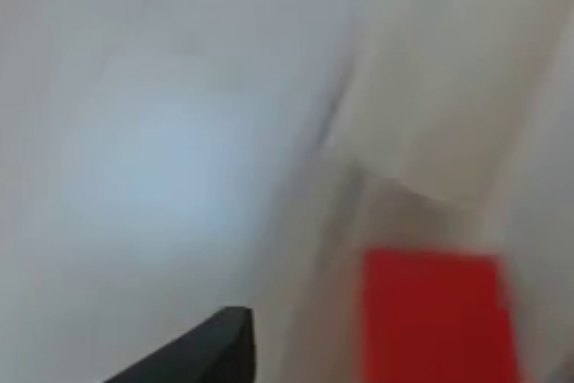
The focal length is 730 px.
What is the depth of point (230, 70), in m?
0.155
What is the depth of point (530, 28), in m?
0.162
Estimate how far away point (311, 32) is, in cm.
15.7
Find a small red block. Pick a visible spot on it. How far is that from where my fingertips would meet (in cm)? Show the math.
Where the fingertips would meet: at (425, 344), depth ≈ 11.0 cm
Small red block: at (435, 334), depth ≈ 15.3 cm
Forward = object depth - fingertip depth = 15.3 - 11.0 = 4.3 cm
Right of the fingertips ≈ 0.6 cm
Down from the fingertips ≈ 0.5 cm
Straight-line distance = √(forward² + right² + down²) = √(4.3² + 0.6² + 0.5²) = 4.4 cm
